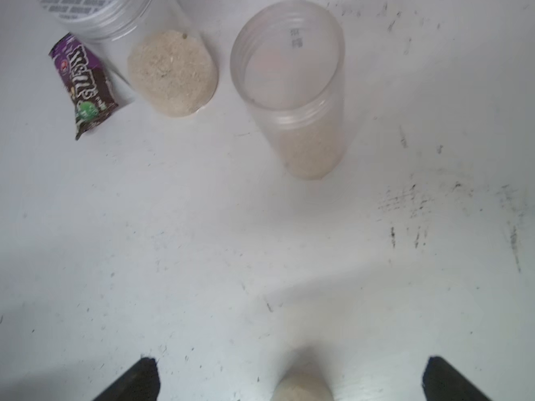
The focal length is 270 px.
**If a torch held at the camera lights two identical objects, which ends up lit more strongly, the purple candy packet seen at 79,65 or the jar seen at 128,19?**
The jar.

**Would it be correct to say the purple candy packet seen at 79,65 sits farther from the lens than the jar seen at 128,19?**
Yes.

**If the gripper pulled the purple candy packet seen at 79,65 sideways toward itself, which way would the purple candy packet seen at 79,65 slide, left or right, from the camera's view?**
Right.

